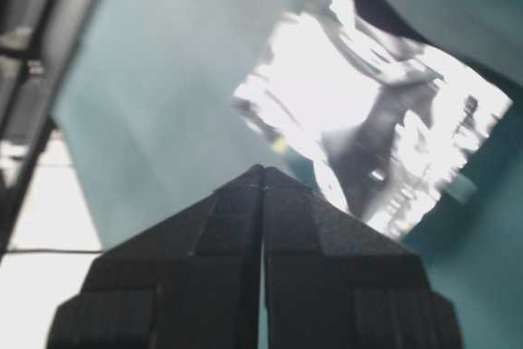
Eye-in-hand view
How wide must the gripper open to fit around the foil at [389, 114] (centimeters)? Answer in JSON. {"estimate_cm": 9.9}
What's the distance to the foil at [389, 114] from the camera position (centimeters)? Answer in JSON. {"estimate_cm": 32.8}
